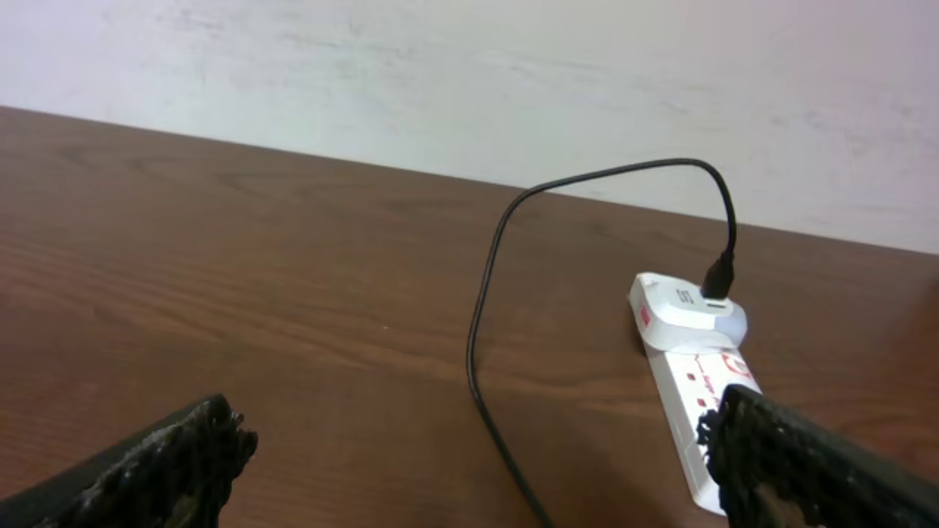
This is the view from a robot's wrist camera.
**Question:** From the jaws, how far left or right is the white adapter located at 693,327? Round it.
**Answer:** 0.16 m to the right

**Question:** In this picture, how far from the camera is the white adapter located at 693,327? Round it.
**Answer:** 0.33 m

